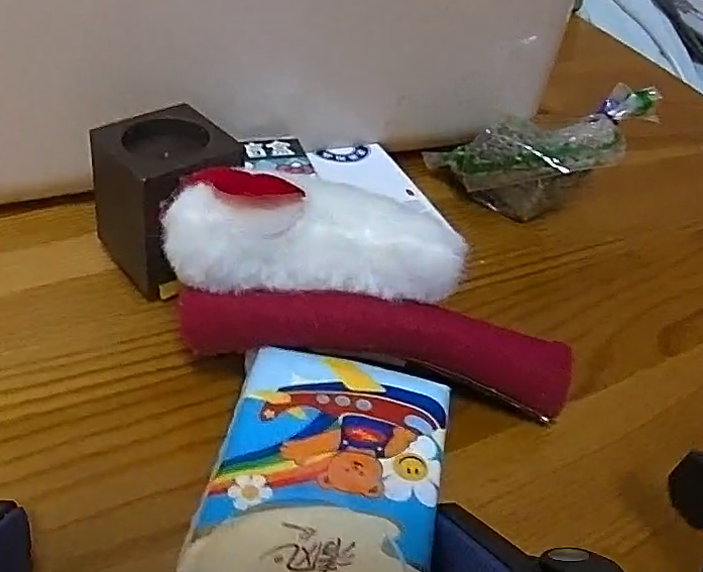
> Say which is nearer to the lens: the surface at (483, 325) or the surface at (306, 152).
The surface at (483, 325)
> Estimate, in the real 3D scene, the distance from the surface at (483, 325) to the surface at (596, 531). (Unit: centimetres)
Around 5.9 centimetres
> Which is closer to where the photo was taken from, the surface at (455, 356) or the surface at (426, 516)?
The surface at (426, 516)
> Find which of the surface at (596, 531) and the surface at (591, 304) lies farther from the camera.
The surface at (591, 304)
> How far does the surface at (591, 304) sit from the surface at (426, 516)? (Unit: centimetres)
Around 13.0 centimetres
